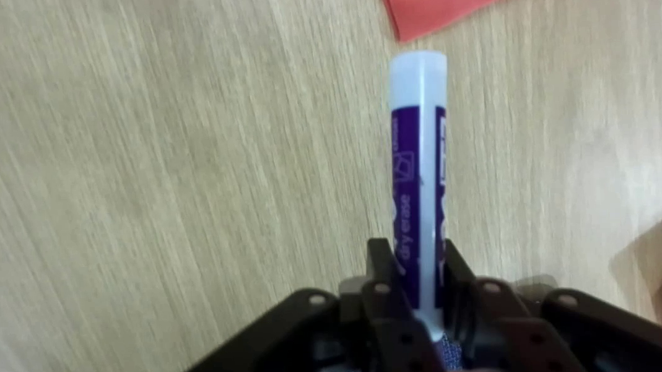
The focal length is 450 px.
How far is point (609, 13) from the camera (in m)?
0.233
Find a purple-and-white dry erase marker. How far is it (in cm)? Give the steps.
Location: (415, 150)
Opposite edges: (393, 195), (443, 195)
Size in the image = 443 - 393 = 50 px
Real size ≈ 1.5 cm
Depth = focal length * real size / size in the image = 450 * 1.5 / 50 = 13.5 cm
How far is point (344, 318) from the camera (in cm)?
12.2
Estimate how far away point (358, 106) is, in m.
0.236
